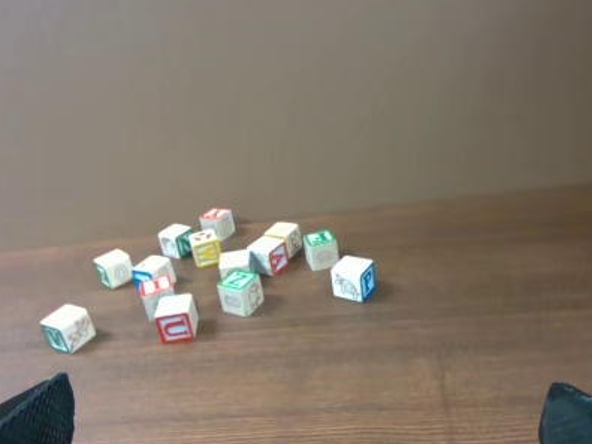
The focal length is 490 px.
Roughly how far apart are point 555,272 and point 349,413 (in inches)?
9.74

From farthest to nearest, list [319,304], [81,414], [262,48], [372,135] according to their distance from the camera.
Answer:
[372,135] > [262,48] > [319,304] > [81,414]

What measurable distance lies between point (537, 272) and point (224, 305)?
29.5 centimetres

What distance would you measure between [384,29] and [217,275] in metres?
0.33

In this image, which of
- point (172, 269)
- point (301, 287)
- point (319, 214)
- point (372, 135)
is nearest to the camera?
point (301, 287)

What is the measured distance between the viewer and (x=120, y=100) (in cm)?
59.7

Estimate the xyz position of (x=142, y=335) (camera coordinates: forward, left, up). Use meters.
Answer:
(0.449, 0.141, -0.105)

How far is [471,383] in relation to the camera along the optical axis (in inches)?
13.24

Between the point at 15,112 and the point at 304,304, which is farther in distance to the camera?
the point at 15,112

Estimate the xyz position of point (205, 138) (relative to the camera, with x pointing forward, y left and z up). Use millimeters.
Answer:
(612, 113, 105)

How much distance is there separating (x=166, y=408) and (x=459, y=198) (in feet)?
1.44

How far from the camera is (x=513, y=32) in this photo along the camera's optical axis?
539 millimetres

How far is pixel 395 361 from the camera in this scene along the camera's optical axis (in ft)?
1.21

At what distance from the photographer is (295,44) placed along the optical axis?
22.00 inches

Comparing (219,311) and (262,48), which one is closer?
(219,311)

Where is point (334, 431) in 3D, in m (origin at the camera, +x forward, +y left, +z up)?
(0.318, -0.025, -0.139)

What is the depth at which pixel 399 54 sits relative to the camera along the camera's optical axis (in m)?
0.56

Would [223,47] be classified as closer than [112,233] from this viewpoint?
Yes

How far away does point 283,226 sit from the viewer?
551mm

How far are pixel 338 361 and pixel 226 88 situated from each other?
35.8 cm

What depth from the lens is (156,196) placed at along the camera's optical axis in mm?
650

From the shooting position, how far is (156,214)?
0.66m

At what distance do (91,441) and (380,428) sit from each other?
0.659ft
